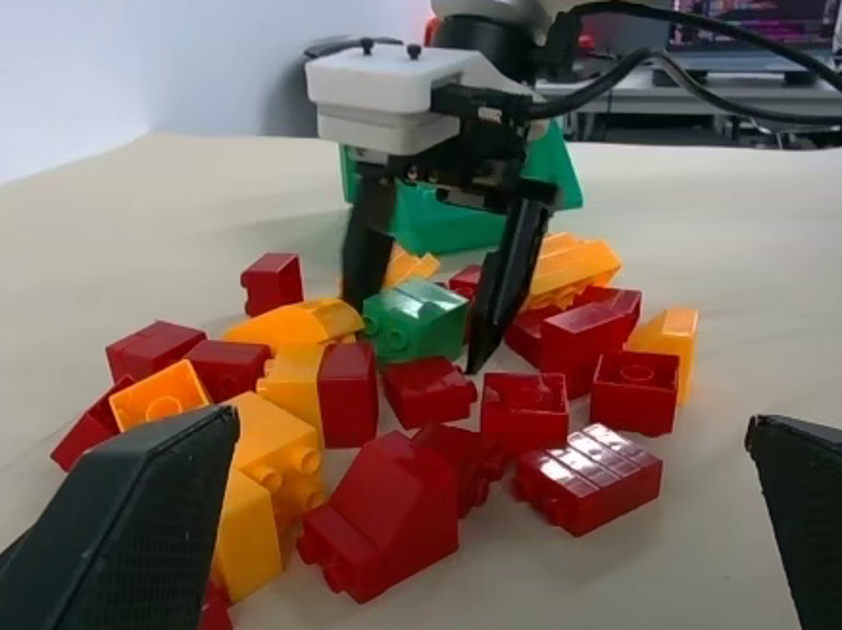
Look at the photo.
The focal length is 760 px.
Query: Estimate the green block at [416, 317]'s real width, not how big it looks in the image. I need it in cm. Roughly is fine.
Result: Approx. 4 centimetres
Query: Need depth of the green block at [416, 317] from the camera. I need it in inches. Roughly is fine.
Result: Approx. 12 inches
